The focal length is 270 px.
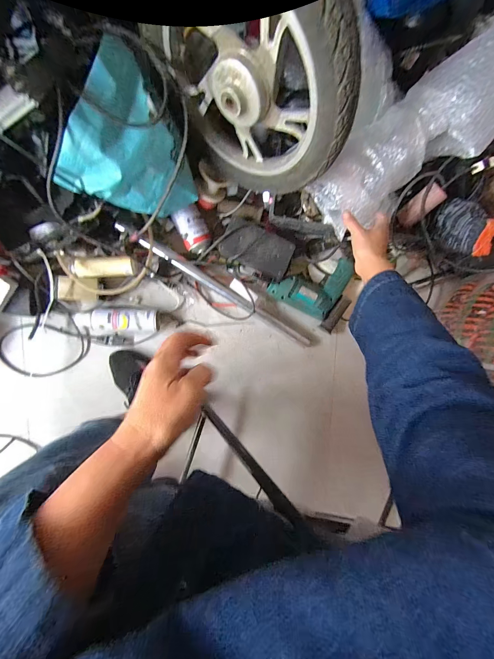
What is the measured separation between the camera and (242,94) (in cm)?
40.0

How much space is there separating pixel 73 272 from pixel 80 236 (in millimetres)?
128

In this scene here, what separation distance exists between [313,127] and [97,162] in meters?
0.342

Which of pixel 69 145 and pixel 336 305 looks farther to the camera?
pixel 336 305

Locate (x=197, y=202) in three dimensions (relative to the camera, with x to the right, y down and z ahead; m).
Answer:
(-0.110, -0.284, 0.608)

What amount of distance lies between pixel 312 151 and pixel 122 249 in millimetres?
415

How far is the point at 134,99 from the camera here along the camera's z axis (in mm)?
434

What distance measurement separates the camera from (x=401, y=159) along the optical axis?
0.499m

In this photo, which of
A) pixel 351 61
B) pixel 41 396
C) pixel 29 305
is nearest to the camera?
pixel 351 61

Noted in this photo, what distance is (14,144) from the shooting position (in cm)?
41.8

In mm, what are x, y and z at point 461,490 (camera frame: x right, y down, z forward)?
(125, 93, 158)

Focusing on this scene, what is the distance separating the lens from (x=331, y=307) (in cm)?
69.4

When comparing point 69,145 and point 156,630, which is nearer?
point 156,630

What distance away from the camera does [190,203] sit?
580 millimetres

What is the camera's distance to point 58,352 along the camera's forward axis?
67.4 centimetres

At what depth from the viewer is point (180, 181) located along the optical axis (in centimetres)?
52.7

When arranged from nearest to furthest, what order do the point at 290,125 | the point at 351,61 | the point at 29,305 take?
the point at 351,61 < the point at 290,125 < the point at 29,305

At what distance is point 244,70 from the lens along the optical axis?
0.377 meters

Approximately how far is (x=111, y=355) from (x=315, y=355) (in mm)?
531

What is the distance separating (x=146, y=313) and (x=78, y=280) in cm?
15.8

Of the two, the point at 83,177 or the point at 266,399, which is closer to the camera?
the point at 83,177

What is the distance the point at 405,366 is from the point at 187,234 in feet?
1.685

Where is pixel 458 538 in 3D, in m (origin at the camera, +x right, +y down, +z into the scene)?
(0.094, 0.093, 0.121)
